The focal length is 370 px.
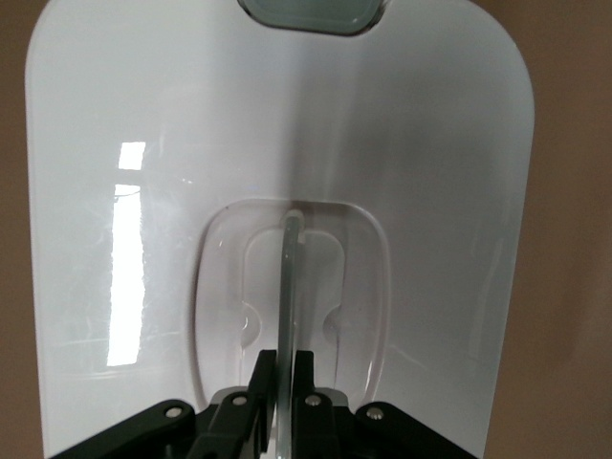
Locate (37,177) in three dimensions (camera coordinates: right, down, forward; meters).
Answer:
(-0.118, -0.025, 0.160)

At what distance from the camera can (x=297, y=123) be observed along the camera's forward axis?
0.17 m

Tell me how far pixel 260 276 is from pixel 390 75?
0.370 feet

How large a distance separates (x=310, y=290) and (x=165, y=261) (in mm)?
70

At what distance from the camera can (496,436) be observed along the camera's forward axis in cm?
21.8

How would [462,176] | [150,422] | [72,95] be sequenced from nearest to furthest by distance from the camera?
[150,422] < [72,95] < [462,176]

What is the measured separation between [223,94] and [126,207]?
67 mm

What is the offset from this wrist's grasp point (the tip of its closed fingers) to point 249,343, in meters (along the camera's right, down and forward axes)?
(-0.020, -0.007, 0.021)

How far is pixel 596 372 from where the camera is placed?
0.716 ft

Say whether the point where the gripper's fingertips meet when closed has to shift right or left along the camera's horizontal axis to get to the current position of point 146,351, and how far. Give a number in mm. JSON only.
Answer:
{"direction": "left", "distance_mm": 69}

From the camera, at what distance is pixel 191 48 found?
0.16 metres

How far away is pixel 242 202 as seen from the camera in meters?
0.17

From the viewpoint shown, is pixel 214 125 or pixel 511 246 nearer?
pixel 214 125

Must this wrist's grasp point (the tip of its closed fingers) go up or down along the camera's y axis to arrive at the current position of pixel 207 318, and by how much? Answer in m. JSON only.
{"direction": "up", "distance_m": 0.021}

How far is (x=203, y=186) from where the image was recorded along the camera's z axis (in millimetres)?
169

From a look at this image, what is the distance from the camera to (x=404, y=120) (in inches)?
6.91

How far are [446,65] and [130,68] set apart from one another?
142 mm

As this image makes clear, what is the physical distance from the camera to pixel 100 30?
153mm

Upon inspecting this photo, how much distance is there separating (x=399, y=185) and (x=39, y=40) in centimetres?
16.7

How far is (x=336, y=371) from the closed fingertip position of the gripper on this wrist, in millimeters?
40

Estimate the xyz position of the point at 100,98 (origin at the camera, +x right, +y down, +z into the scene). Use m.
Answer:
(-0.089, -0.058, 0.157)

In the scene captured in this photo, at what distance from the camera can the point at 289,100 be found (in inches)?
6.59

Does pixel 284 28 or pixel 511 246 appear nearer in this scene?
pixel 284 28

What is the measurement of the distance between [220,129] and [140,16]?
5.5 centimetres

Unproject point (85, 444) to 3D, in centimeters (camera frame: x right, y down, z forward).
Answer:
(-5.8, 5.5, 9.5)

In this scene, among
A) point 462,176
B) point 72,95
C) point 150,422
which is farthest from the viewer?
point 462,176
